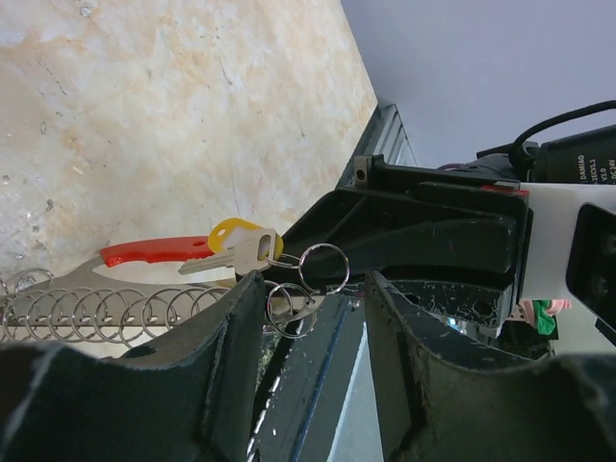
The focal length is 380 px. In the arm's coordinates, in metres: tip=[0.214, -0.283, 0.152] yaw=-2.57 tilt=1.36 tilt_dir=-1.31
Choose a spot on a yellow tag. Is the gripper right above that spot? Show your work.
Yellow tag: at (227, 233)
Spot straight below the gripper: (126, 306)
Gap right in the picture ≈ 0.004 m
Gap up in the picture ≈ 0.032 m
Picture right, in the arm's axes = (cos(yaw), sin(yaw)) = (cos(-2.57), sin(-2.57)) = (-0.841, -0.541)
Picture up, in the arm's axes = (-sin(yaw), cos(yaw)) = (0.541, -0.841)
Move = gap right * picture right + gap up * picture up = 0.004 * (-0.841, -0.541) + 0.032 * (0.541, -0.841) = (0.014, -0.029) m
Goal = tip + move = (0.214, -0.283) + (0.014, -0.029) = (0.228, -0.312) m
Distance to move = sqrt(0.014^2 + (-0.029)^2) = 0.032 m
Lined up (within 0.02 m)? 0.032 >= 0.02, so no
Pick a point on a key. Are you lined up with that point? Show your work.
Key: at (243, 257)
Spot straight below the gripper: (126, 306)
Gap right in the picture ≈ 0.000 m
Gap up in the picture ≈ 0.015 m
Picture right, in the arm's axes = (cos(yaw), sin(yaw)) = (cos(-2.57), sin(-2.57)) = (-0.841, -0.541)
Picture up, in the arm's axes = (-sin(yaw), cos(yaw)) = (0.541, -0.841)
Move = gap right * picture right + gap up * picture up = 0.000 * (-0.841, -0.541) + 0.015 * (0.541, -0.841) = (0.008, -0.013) m
Goal = tip + move = (0.214, -0.283) + (0.008, -0.013) = (0.222, -0.296) m
Distance to move = sqrt(0.008^2 + (-0.013)^2) = 0.015 m
Lined up (within 0.02 m)? 0.015 < 0.02, so yes
